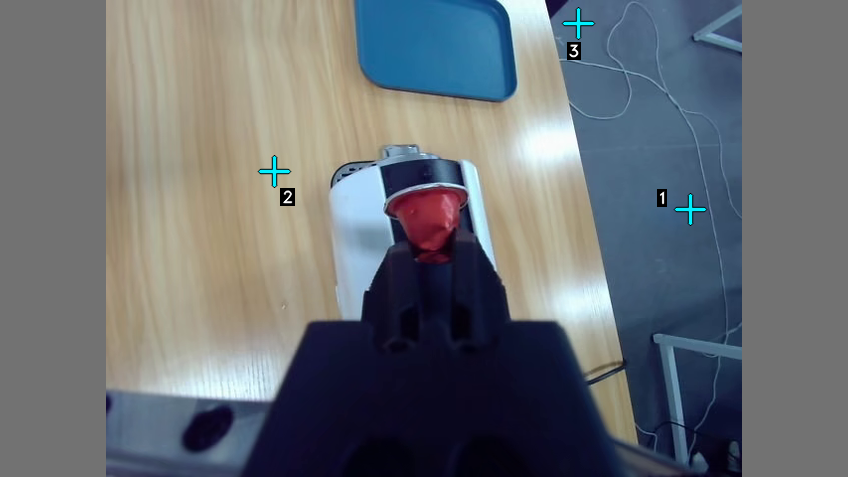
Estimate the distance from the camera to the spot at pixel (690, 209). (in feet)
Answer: 5.7 ft.
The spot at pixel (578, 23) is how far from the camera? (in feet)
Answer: 5.2 ft, roughly.
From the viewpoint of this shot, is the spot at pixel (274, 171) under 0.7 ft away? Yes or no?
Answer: no
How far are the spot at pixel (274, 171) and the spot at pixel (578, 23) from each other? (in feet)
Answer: ~6.4 ft
